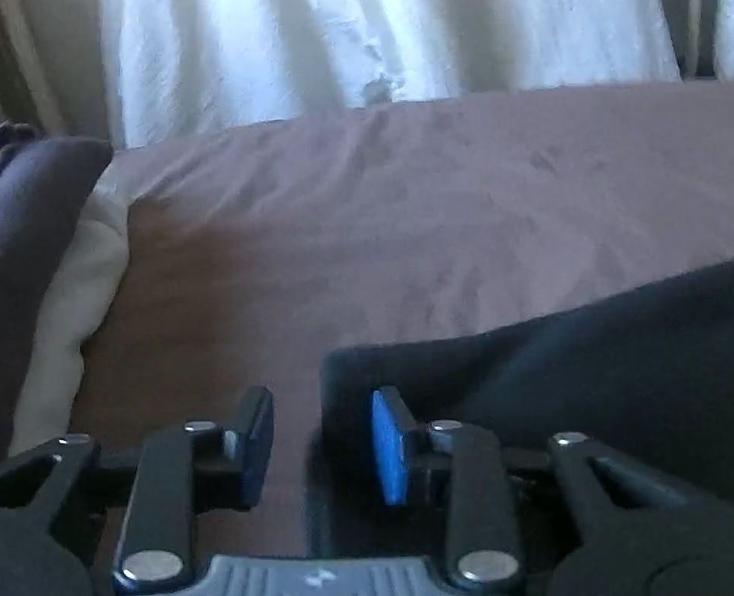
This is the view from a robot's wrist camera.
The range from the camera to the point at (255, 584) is 6.0 cm.
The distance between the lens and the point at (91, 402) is 30.5 cm.
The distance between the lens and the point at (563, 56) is 76.1 cm.
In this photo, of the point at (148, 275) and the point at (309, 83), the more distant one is the point at (309, 83).
